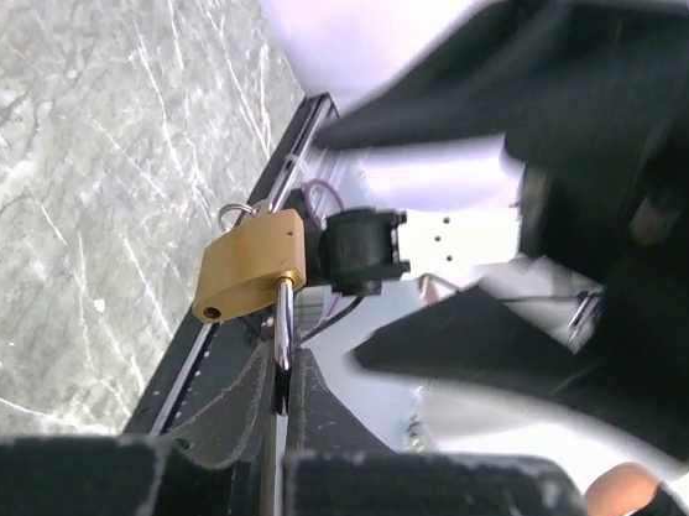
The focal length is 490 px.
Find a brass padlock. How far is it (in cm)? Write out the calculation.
Pixel: (262, 253)
Opposite edges: (200, 279), (303, 249)
Apparent span = sqrt((303 - 200)^2 + (279 - 249)^2) = 107 px
Actual span ≈ 3.4 cm
Depth = focal length * actual span / apparent span = 490 * 3.4 / 107 = 15.6 cm
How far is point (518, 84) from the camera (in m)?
0.127
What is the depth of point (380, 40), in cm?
61.5
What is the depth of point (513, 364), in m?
0.177
